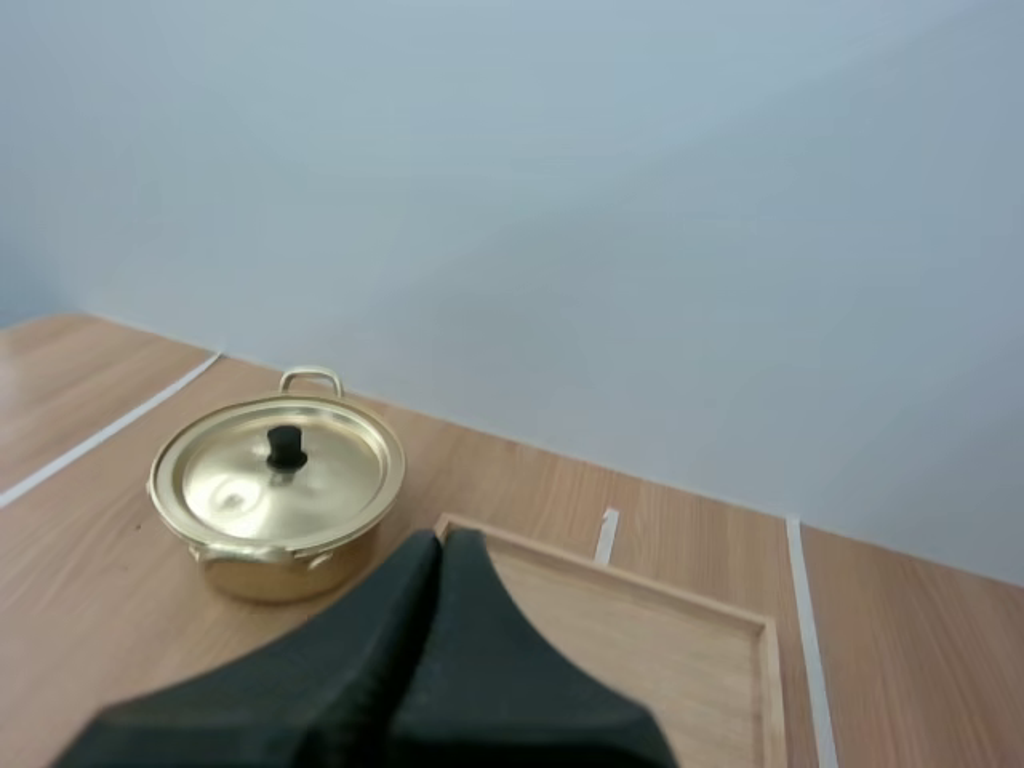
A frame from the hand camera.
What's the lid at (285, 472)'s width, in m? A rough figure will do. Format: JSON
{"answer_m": 0.15}

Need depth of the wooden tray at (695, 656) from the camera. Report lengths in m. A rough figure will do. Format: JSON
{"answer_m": 0.40}

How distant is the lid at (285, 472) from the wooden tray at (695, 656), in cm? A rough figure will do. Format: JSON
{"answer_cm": 29}

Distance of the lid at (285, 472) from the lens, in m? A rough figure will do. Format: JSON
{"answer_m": 0.40}

